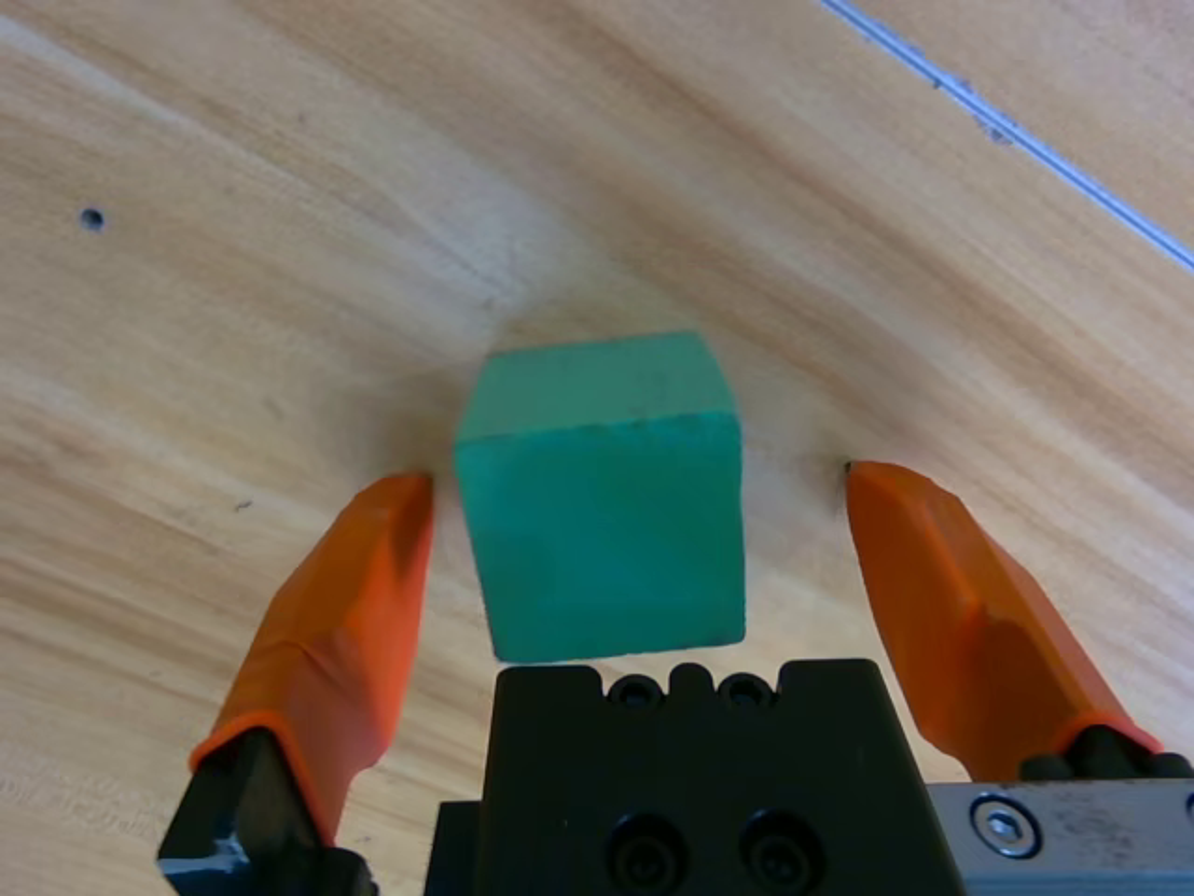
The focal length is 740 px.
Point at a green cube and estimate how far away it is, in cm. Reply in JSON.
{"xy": [601, 493], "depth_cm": 10.4}
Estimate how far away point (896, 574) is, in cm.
11.9
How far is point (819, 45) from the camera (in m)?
0.12
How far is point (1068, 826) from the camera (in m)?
0.07
